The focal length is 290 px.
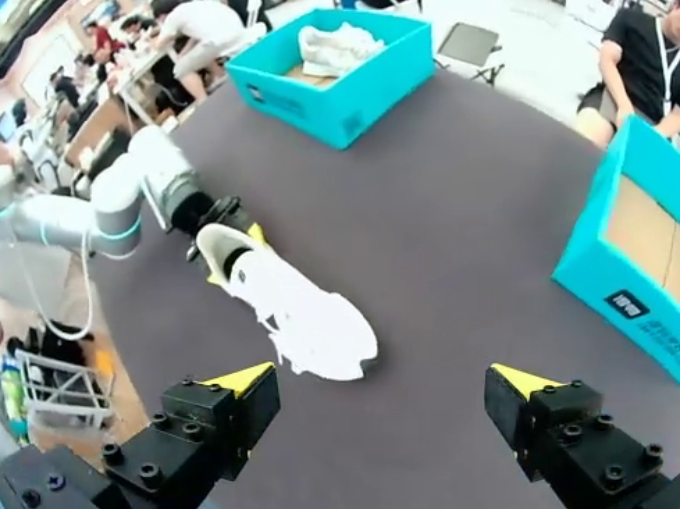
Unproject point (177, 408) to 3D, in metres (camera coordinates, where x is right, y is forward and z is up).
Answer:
(-0.051, 0.069, -0.044)

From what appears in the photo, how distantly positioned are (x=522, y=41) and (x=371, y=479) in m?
2.98

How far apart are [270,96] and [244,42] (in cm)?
192.4

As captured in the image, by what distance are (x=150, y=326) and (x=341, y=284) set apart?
0.41m

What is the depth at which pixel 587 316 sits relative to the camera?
0.977 feet

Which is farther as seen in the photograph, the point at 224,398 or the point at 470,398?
the point at 470,398

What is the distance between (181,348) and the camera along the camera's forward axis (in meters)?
0.46

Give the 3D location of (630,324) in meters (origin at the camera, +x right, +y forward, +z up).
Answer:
(0.388, 0.239, -0.095)

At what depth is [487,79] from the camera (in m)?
1.29

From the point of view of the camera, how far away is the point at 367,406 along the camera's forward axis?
0.35 metres

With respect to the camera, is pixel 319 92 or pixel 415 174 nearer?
pixel 319 92

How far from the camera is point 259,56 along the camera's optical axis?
597mm

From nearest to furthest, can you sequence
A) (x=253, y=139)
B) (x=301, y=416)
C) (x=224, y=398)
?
(x=224, y=398), (x=301, y=416), (x=253, y=139)

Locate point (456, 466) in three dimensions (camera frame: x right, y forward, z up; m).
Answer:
(0.140, 0.283, -0.276)

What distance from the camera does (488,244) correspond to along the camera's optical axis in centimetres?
38.1

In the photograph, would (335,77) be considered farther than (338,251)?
Yes

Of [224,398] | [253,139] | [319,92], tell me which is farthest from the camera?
[253,139]

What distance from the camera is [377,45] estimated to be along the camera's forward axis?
0.51 metres

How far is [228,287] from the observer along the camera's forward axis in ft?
1.28

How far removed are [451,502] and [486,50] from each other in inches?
69.34

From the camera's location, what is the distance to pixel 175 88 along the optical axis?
195.3 cm

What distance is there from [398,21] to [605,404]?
799mm

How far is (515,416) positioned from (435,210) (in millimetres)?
379
